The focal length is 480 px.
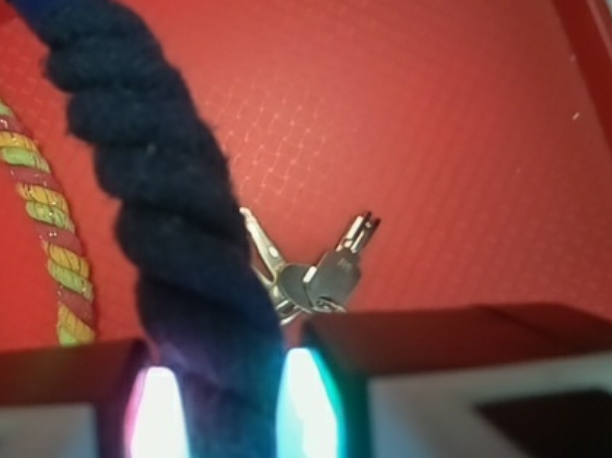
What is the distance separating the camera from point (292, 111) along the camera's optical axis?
236 mm

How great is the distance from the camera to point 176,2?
229 mm

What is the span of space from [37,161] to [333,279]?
6.08 inches

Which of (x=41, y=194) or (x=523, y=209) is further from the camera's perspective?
(x=523, y=209)

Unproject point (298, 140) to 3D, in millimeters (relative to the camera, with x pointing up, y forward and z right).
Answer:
(43, 237, -3)

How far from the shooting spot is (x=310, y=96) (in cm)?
23.7

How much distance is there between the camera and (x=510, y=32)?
0.248m

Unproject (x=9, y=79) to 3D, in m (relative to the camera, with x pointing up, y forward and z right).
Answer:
(0.076, 0.220, -0.149)

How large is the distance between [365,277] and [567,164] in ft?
0.383

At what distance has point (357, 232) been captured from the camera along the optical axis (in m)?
0.240

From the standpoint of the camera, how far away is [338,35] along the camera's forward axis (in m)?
0.238

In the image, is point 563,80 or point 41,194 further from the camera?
point 563,80

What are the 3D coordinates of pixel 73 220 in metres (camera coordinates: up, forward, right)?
(0.003, 0.223, -0.113)

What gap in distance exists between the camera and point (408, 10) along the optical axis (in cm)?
24.2

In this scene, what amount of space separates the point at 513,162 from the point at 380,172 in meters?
0.067

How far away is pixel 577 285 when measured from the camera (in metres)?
0.255

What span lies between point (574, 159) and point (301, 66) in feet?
0.474

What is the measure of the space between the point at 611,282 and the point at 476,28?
0.475 ft

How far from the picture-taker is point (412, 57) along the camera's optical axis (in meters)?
0.243

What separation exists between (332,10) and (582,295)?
7.45 inches
